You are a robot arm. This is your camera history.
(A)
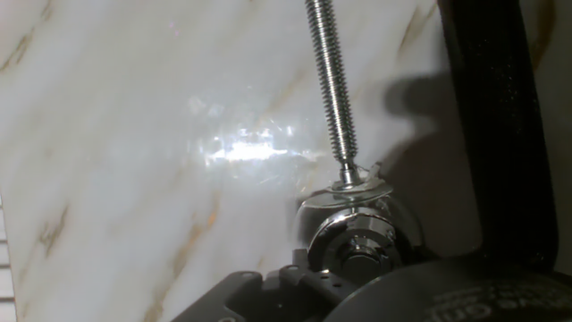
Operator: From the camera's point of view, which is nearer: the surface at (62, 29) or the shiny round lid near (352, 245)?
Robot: the shiny round lid near (352, 245)
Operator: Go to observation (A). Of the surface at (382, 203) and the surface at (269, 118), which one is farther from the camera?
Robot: the surface at (269, 118)
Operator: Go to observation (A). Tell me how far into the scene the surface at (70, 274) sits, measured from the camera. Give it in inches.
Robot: 11.7 inches
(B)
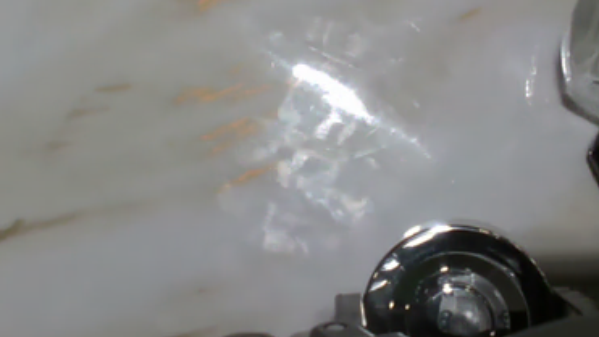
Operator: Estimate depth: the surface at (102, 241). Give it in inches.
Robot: 11.4 inches
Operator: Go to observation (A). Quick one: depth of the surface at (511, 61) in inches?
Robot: 10.1 inches
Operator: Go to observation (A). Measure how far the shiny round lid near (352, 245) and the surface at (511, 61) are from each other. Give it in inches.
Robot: 6.4 inches
